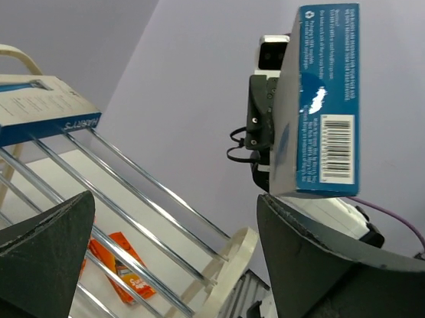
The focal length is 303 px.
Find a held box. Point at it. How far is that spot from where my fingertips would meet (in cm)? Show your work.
Where the fingertips would meet: pixel (176, 197), depth ≈ 14.9 cm
Held box: pixel (326, 98), depth ≈ 16.8 cm
Ahead = object depth - fingertip depth = 16.8 - 14.9 = 1.9 cm
Right of the fingertips ≈ 8.3 cm
Down from the fingertips ≈ -5.3 cm
Total distance = √(ahead² + right² + down²) = √(1.9² + 8.3² + (-5.3)²) = 10.0 cm
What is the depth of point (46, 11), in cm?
61.5
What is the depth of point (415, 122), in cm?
76.5
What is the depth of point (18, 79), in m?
0.45
